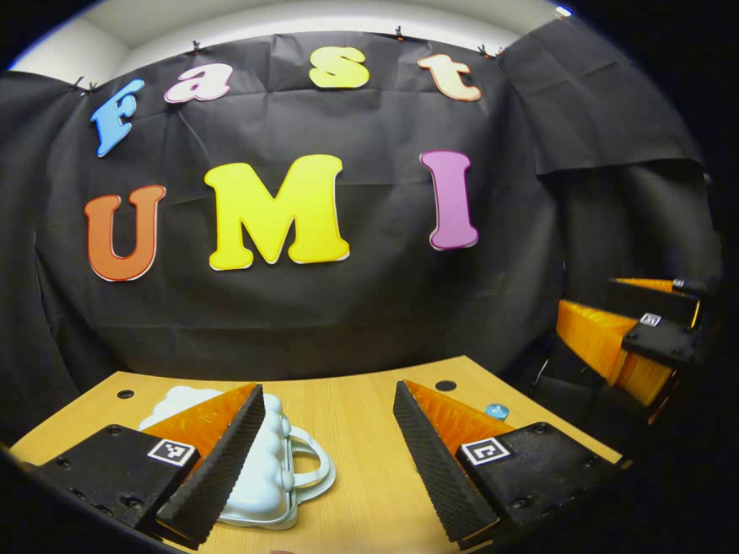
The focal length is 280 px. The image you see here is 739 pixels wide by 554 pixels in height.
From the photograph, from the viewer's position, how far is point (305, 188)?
57.3cm

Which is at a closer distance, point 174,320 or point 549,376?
point 174,320

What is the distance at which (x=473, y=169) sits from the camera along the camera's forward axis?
0.654 metres

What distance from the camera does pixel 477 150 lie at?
0.650 meters

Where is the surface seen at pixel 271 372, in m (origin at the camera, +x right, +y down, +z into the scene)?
(-0.242, 0.278, 0.607)

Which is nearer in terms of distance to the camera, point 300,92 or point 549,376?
point 300,92

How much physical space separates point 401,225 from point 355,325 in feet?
0.964

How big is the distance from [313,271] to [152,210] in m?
0.470

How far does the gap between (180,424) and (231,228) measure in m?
0.568

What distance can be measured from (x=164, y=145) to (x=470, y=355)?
3.623 feet

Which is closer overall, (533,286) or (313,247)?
(313,247)

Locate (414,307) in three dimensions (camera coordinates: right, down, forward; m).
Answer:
(0.114, 0.086, 0.660)

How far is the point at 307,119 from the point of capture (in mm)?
565

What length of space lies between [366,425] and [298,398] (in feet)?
0.593

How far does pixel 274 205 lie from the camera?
0.562 meters

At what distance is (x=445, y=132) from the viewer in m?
0.634

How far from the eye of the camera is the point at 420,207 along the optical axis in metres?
0.633

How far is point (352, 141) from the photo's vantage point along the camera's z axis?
0.592 m

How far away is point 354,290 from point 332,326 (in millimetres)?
111

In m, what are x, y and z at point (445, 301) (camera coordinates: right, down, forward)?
(0.200, 0.072, 0.677)

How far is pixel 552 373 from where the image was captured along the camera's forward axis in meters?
0.644
